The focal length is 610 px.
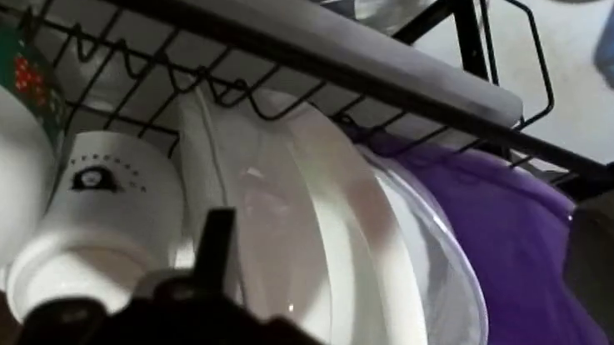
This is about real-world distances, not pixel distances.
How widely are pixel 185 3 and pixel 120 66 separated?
0.13 meters

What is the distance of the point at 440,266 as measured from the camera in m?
0.29

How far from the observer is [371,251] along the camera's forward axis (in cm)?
24.1

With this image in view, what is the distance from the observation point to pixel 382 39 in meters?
0.32

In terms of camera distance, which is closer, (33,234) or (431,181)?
(33,234)

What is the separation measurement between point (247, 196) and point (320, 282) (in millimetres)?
48

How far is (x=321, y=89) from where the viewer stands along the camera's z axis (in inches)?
10.22

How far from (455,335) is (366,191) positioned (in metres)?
0.11

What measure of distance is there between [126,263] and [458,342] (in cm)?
17.1

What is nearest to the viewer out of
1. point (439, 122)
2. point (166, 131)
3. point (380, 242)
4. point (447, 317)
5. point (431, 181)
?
point (380, 242)

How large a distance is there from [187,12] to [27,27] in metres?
0.11

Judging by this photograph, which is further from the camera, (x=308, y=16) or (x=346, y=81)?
(x=308, y=16)

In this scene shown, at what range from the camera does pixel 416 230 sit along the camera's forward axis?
287mm

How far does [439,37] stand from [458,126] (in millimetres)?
281

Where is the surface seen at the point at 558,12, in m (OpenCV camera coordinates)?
(0.248, -0.159, 0.610)

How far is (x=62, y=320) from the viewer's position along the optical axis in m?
0.10

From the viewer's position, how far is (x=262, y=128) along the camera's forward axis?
0.28 m

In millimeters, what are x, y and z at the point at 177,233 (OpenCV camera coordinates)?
(-77, 36, 359)

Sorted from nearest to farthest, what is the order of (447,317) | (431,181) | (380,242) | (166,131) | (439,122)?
(380,242)
(439,122)
(447,317)
(431,181)
(166,131)

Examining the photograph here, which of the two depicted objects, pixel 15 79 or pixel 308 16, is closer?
pixel 15 79

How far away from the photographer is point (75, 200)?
1.012 ft

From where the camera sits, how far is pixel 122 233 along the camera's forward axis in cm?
30.9

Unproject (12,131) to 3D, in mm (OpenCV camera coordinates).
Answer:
(-119, -17, 242)
